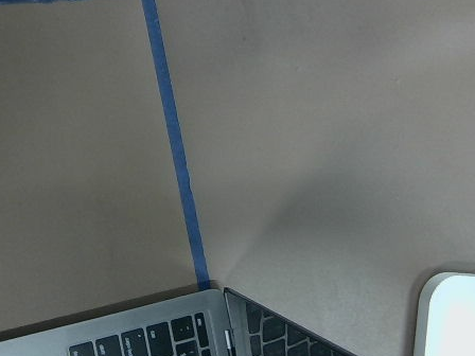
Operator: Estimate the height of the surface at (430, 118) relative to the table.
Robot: 0 mm
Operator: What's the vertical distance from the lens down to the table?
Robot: 372 mm
